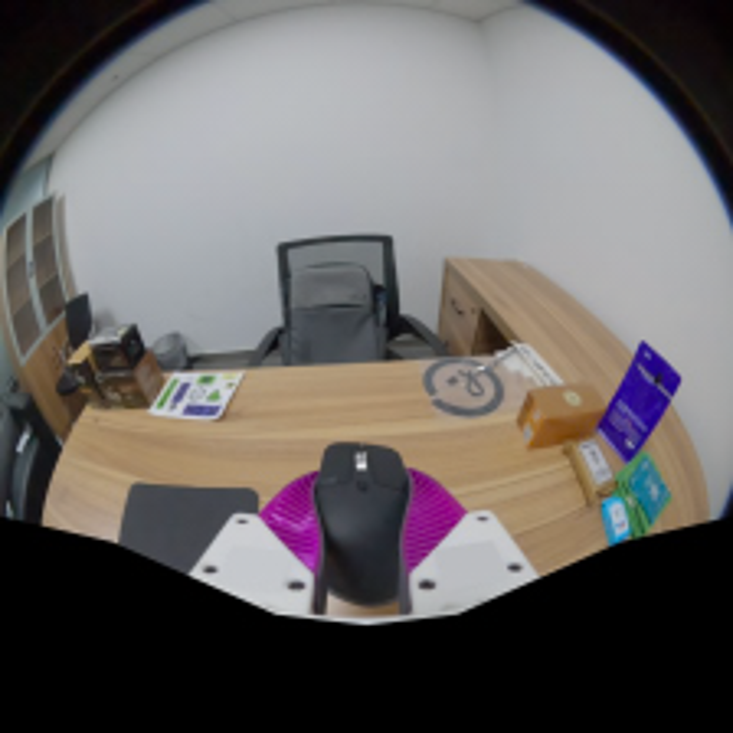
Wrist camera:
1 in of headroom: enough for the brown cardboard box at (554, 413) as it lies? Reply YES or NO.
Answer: NO.
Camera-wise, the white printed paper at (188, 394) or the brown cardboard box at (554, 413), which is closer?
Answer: The brown cardboard box.
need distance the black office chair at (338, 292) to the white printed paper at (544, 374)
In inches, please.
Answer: 25.8 in.
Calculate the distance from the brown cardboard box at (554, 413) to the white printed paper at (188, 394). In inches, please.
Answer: 26.8 in.
